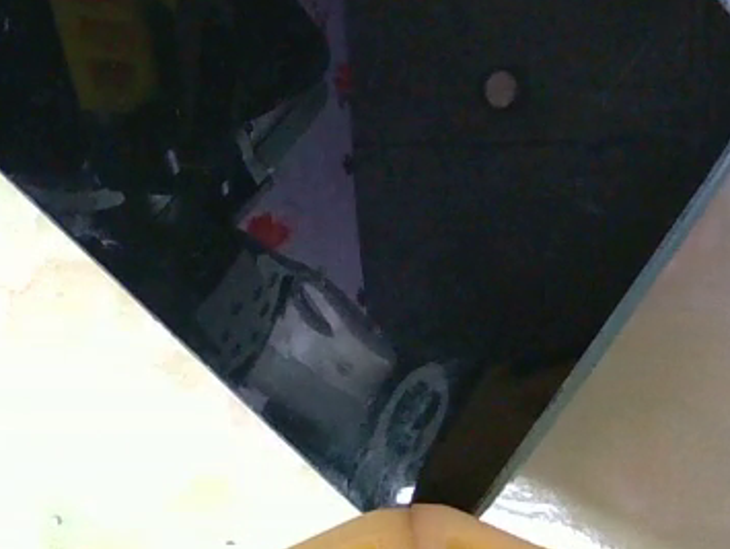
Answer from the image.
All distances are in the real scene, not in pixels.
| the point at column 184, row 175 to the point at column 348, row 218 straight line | 2.9 centimeters |
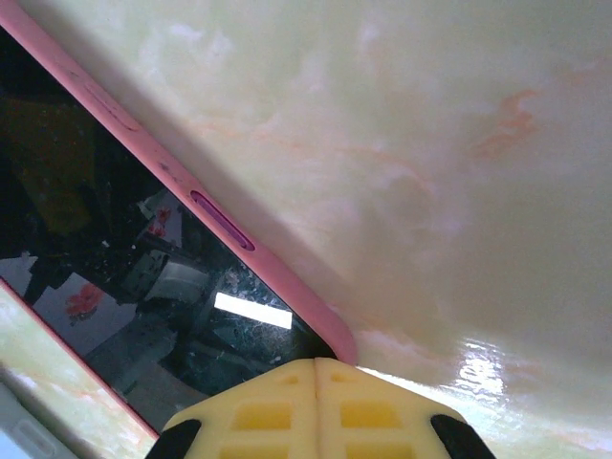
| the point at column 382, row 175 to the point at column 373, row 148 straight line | 0.6 centimeters |
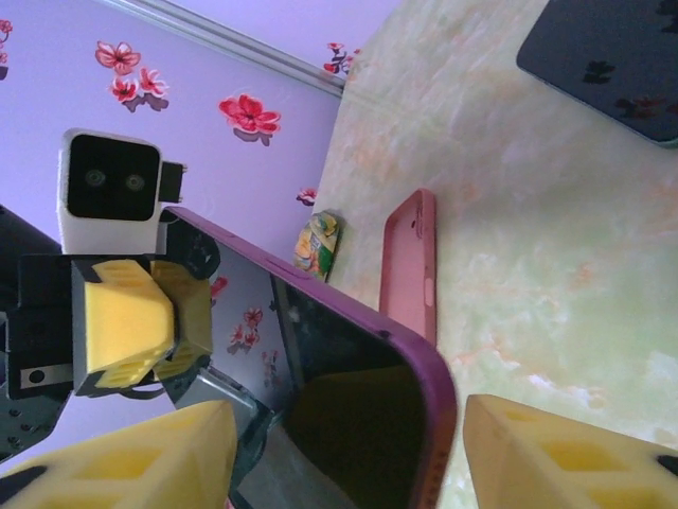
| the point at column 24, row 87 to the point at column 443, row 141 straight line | 69.8 centimeters |
